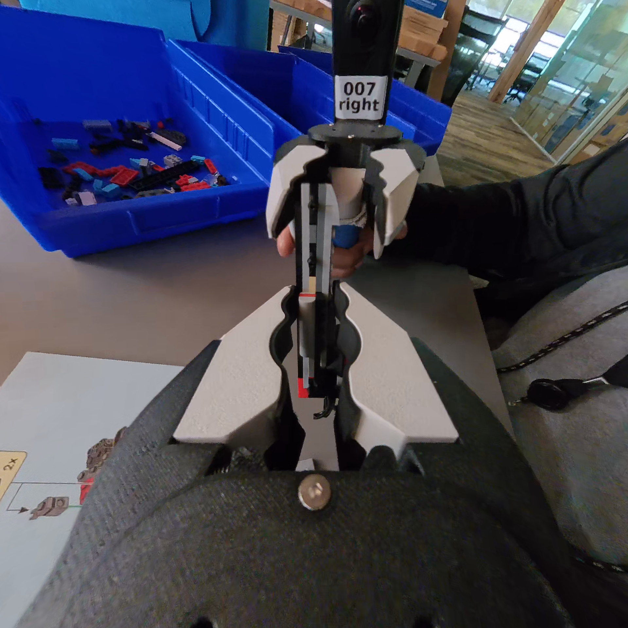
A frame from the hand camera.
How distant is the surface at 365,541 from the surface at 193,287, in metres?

They're about 0.243 metres apart.

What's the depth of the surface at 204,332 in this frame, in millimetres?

Close to 221 millimetres.

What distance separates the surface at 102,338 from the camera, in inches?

Close to 7.8 inches.

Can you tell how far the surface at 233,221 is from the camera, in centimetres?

Roughly 30.5 centimetres.

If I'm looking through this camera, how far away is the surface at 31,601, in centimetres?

Estimated at 11.9 centimetres.

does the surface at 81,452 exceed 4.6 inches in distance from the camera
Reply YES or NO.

YES

